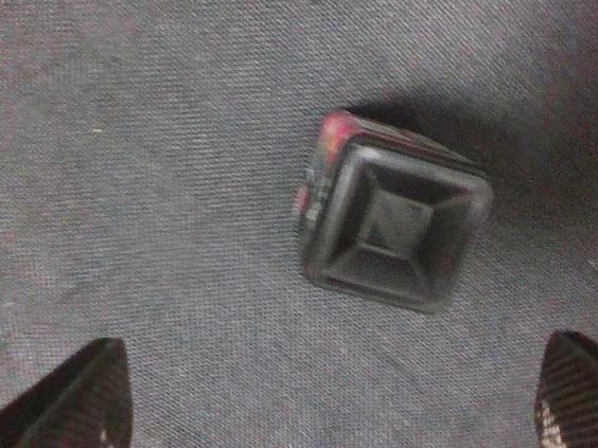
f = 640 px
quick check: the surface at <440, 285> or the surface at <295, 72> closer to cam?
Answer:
the surface at <440, 285>
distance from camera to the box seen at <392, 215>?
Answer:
6.5 inches
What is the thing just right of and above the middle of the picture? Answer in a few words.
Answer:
A small dark box-like object
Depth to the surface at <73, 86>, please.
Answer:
9.0 inches
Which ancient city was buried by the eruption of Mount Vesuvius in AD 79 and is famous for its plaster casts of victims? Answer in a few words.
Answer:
Pompeii
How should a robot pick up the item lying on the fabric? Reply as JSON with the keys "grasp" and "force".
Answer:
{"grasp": "pinch two opposite sides", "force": "gentle"}
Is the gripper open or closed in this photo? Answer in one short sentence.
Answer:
The gripper is open, with its fingers spread wide apart.
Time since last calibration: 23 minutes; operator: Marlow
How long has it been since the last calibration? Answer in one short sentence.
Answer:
It has been 23 minutes since the last calibration.
